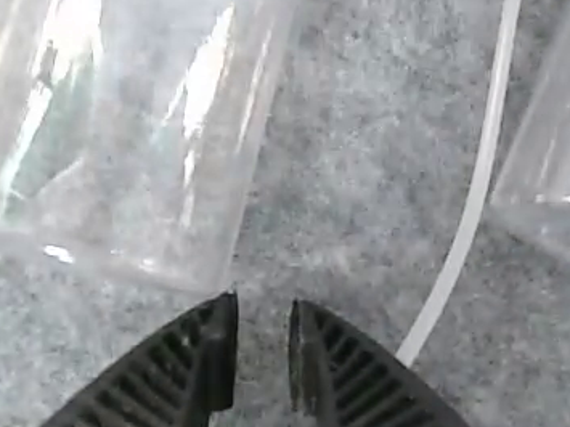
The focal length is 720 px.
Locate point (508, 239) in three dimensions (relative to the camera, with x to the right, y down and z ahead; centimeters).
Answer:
(4.5, 0.5, 14.5)

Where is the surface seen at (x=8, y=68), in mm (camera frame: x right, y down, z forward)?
(-52, -27, 139)

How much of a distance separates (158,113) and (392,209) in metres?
0.049

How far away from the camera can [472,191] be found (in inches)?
5.68

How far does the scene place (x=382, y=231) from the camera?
0.466ft

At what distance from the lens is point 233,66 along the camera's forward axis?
14.3 centimetres

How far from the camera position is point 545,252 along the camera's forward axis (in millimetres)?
146

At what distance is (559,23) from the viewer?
14.8cm

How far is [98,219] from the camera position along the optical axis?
0.138 m

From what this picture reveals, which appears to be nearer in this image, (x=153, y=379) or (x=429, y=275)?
(x=153, y=379)

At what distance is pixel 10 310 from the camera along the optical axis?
136 millimetres

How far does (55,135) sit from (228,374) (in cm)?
5.6

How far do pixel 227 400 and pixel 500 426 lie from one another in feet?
0.185

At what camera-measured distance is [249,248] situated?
0.140 m

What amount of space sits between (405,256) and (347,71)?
3.9 cm

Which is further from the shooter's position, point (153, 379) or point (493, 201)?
point (493, 201)

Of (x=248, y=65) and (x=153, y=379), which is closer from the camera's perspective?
(x=153, y=379)

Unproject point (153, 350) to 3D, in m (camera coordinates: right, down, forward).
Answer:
(-0.020, 0.021, 0.114)

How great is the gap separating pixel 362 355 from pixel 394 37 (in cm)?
6.6

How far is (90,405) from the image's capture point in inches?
3.96
